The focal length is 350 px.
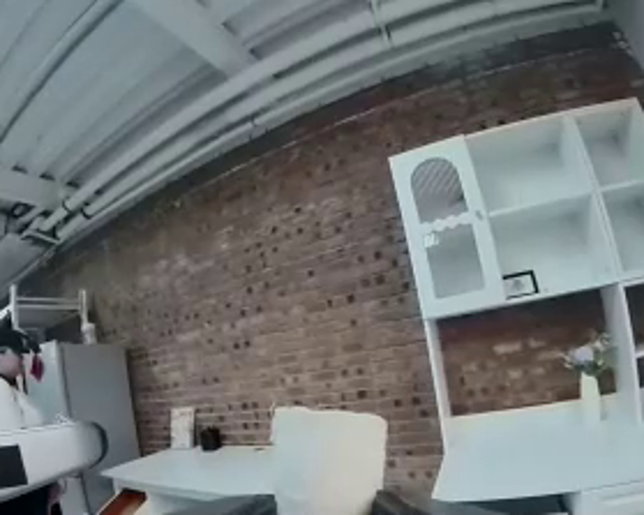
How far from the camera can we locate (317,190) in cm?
185.8

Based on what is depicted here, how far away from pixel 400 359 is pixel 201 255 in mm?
1359

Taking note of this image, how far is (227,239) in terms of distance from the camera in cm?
205.9

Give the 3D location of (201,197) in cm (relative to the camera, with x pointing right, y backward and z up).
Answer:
(-77.4, -221.8, 40.1)

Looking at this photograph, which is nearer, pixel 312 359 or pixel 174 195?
pixel 312 359

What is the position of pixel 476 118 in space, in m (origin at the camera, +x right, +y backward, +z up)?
(0.727, -1.567, 0.680)

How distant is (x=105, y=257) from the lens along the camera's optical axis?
8.559ft

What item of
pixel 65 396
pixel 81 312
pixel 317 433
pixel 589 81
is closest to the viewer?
pixel 317 433

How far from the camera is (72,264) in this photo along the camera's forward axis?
2.843 meters

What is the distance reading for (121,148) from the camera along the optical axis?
242.6 cm

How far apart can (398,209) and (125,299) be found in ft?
6.713

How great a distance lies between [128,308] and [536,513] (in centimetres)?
267.6

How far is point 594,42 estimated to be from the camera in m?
1.376

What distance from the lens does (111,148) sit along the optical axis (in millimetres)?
2401

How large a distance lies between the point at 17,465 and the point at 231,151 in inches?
88.58

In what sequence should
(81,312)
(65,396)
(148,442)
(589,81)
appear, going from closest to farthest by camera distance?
(589,81), (65,396), (148,442), (81,312)

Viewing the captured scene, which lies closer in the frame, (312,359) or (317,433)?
(317,433)

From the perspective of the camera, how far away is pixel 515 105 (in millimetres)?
1498

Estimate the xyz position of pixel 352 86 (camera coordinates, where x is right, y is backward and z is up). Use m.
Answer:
(0.159, -1.858, 0.940)

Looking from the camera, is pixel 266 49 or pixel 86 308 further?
pixel 86 308

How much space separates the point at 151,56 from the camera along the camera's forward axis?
176.4 centimetres

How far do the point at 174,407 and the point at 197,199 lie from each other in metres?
1.372

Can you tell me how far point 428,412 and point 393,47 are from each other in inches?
66.74
